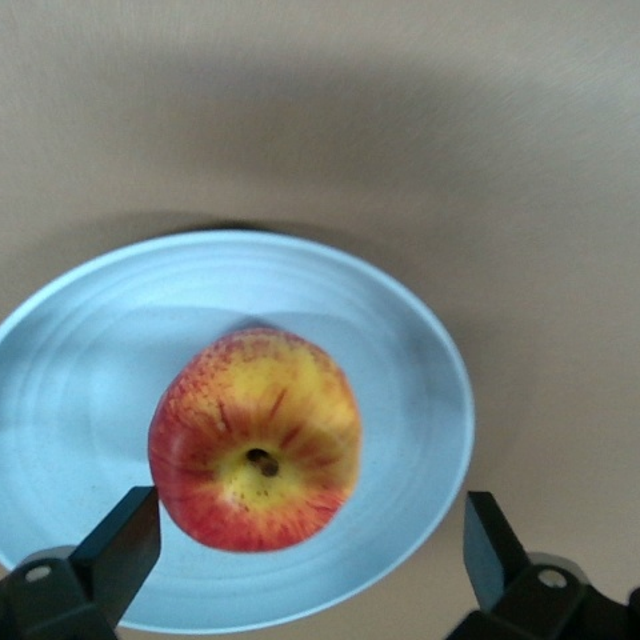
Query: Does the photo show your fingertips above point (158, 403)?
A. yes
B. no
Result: B
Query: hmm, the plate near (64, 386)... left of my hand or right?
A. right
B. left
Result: B
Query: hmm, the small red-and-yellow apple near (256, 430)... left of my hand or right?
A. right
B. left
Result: B
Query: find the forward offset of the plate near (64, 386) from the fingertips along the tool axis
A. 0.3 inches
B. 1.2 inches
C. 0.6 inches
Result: B
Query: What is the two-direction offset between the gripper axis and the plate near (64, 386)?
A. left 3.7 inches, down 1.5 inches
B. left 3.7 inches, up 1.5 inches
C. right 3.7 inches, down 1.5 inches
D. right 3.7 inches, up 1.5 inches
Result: B
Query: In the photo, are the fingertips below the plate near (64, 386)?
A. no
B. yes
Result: B
